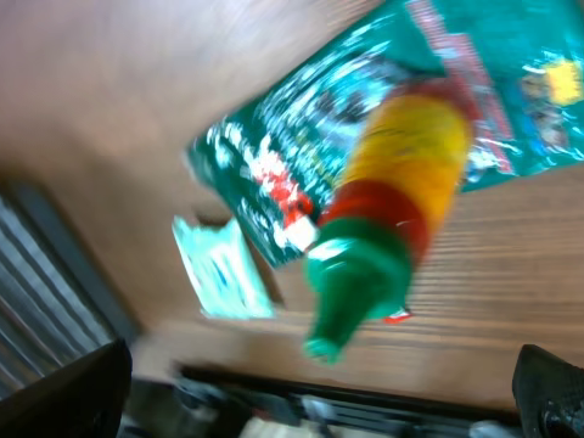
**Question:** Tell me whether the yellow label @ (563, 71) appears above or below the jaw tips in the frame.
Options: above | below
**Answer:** above

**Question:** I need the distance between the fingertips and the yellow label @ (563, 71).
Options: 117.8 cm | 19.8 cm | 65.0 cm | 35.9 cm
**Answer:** 19.8 cm

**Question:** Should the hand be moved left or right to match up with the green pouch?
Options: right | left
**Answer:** right

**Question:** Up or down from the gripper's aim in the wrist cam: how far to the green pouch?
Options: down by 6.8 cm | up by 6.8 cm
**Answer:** up by 6.8 cm

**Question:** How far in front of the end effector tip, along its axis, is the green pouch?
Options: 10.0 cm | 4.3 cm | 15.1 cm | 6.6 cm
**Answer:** 15.1 cm

